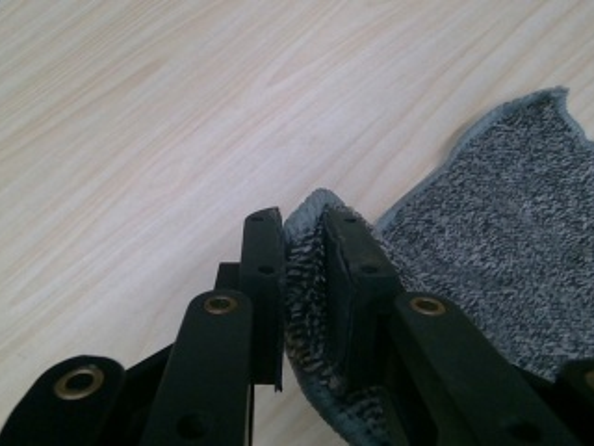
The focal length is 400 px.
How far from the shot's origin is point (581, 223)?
195mm

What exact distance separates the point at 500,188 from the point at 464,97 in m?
0.051

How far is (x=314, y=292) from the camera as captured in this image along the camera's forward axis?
98 mm

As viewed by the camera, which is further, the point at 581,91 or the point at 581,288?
the point at 581,91

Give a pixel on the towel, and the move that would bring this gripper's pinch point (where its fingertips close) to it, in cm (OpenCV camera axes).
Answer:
(524, 231), offset (10.5, -0.4, 8.2)

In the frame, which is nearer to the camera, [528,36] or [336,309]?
[336,309]

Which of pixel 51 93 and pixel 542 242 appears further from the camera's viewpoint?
pixel 51 93

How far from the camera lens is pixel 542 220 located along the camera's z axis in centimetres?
19.7

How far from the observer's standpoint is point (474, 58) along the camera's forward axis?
0.717 feet

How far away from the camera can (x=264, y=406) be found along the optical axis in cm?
18.1

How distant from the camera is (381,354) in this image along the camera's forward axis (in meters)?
0.080

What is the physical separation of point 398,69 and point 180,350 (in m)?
0.201

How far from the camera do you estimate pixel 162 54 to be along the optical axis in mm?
229

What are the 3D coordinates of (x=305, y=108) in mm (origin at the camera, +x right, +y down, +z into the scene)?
(4, -61, 216)

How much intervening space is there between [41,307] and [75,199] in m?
0.059

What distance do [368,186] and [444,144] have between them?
4.4cm

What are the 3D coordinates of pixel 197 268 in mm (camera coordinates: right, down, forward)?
(-50, 23, 198)

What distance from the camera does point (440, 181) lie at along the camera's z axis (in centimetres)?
20.3
